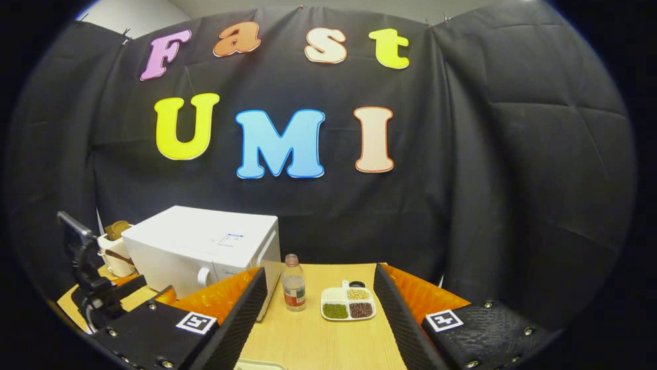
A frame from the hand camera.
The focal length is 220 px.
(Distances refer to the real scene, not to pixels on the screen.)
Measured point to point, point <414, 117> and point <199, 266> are 0.94 m apart.
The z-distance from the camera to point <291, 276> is 0.45 m.
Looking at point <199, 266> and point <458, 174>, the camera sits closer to point <199, 266>.
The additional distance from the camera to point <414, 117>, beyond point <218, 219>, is 0.24 m.
